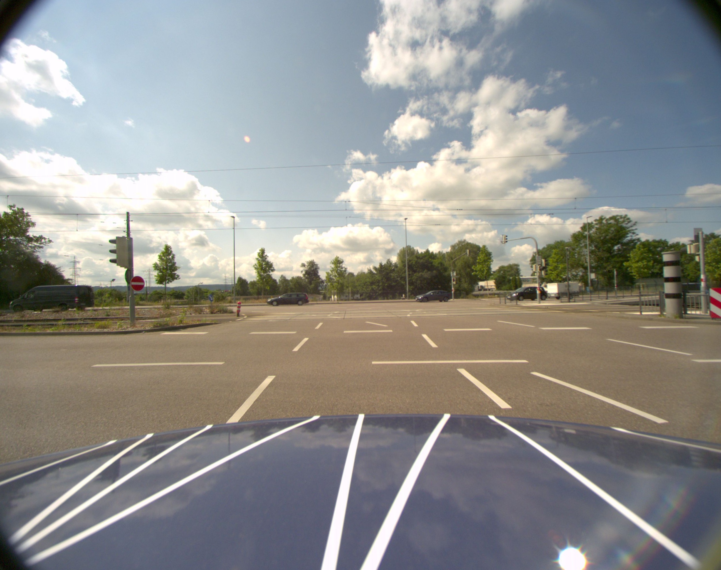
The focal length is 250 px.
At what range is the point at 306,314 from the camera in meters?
16.1

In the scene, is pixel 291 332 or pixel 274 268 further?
pixel 274 268

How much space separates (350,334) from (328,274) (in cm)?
3047

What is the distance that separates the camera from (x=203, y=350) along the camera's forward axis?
666 centimetres

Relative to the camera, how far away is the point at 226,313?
15029 mm

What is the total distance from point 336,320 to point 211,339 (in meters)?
5.64

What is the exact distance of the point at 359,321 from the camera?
11238mm

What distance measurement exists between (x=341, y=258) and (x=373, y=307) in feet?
74.5

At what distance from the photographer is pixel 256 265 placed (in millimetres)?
37339

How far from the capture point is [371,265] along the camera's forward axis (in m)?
67.7

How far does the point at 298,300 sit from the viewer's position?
29.3m

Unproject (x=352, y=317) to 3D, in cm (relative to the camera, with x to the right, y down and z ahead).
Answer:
(-50, 158, 1341)

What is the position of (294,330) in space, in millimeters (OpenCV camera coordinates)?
(-2522, 1593, 9529)

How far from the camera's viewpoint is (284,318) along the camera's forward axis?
13.4 meters

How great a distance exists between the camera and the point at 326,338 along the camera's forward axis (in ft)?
26.0

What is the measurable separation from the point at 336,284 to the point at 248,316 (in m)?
22.7

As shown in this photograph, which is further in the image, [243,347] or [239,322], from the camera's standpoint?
[239,322]

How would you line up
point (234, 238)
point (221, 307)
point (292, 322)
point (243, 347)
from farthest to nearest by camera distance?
point (234, 238) > point (221, 307) > point (292, 322) > point (243, 347)

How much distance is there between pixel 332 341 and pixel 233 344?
2.86 m

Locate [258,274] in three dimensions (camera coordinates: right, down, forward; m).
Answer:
(-15.08, -2.00, 36.96)

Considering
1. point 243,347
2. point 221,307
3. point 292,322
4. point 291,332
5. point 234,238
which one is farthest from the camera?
point 234,238

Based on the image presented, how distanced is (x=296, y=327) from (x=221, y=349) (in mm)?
3691

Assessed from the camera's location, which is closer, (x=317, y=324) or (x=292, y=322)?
(x=317, y=324)
